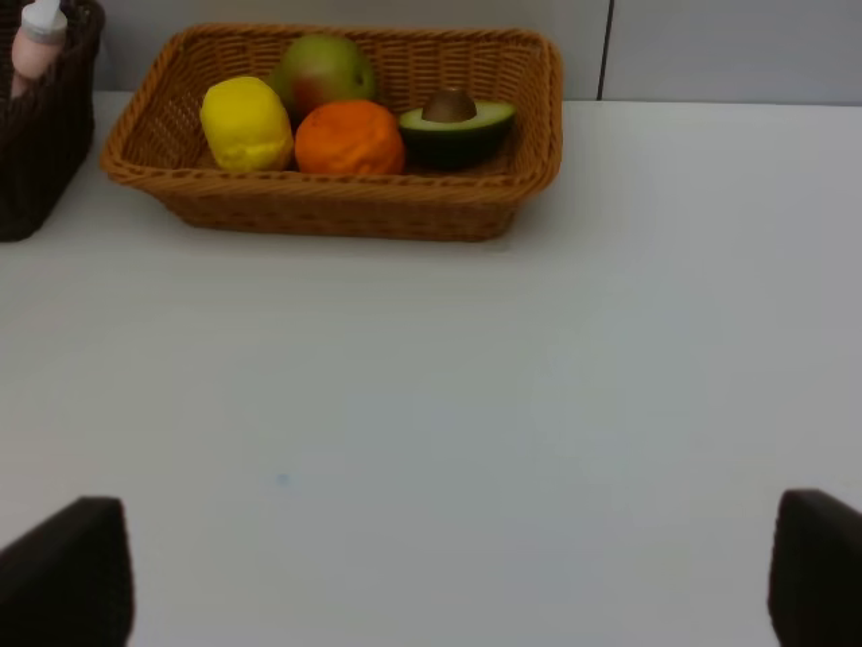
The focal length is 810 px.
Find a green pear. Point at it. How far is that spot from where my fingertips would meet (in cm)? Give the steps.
Where the fingertips would meet: pixel (461, 538), depth: about 12.0 cm
Green pear: pixel (325, 68), depth: about 56.8 cm
Forward = object depth - fingertip depth = 56.8 - 12.0 = 44.8 cm
Right of the fingertips: about -7.8 cm
Down from the fingertips: about -21.3 cm
Distance = sqrt(forward^2 + right^2 + down^2) = sqrt(44.8^2 + (-7.8)^2 + (-21.3)^2) = 50.2 cm
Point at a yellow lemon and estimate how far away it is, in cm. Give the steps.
Position in the image: (244, 115)
Edge pixels: (205, 133), (287, 118)
Apparent span = sqrt((287 - 205)^2 + (133 - 118)^2) = 83 px
Actual span: about 5.7 cm
Depth = focal length * actual span / apparent span = 810 * 5.7 / 83 = 55.6 cm
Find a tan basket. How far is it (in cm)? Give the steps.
Position in the image: (154, 154)
Edge pixels: (115, 128), (561, 136)
Apparent span = sqrt((561 - 115)^2 + (136 - 128)^2) = 446 px
Actual span: about 29.4 cm
Depth = focal length * actual span / apparent span = 810 * 29.4 / 446 = 53.4 cm
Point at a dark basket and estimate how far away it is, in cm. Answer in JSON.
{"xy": [46, 127], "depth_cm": 55.1}
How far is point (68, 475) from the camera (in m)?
0.45
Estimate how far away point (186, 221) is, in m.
0.57
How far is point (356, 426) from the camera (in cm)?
46.2
